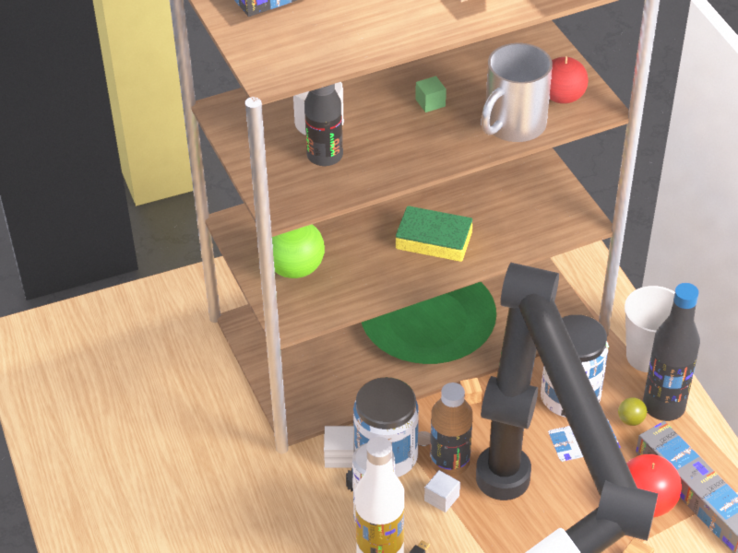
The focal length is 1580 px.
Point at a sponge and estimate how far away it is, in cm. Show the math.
Pixel: (434, 233)
Edge pixels: (399, 226), (469, 240)
Span in the image = sqrt((469 - 399)^2 + (240 - 226)^2) = 71 px
Physical span: about 9.5 cm
Distance from the camera = focal length * physical span / span in the image = 1580 * 9.5 / 71 = 211.4 cm
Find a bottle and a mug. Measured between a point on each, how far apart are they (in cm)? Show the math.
Bottle: pixel (324, 126), depth: about 187.9 cm
Mug: pixel (517, 92), depth: about 189.4 cm
Gap across the image: about 23.5 cm
Depth gap = 189.4 - 187.9 = 1.5 cm
Straight-line distance = sqrt(gap across the image^2 + depth gap^2) = sqrt(23.5^2 + 1.5^2) = 23.5 cm
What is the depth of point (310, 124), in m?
1.88
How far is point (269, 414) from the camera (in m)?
2.18
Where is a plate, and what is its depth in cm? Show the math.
Pixel: (436, 326)
Edge pixels: (382, 350), (495, 311)
Span in the image = sqrt((495 - 382)^2 + (350 - 311)^2) = 120 px
Physical span: about 17.8 cm
Distance from the camera = focal length * physical span / span in the image = 1580 * 17.8 / 120 = 234.4 cm
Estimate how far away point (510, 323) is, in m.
1.94
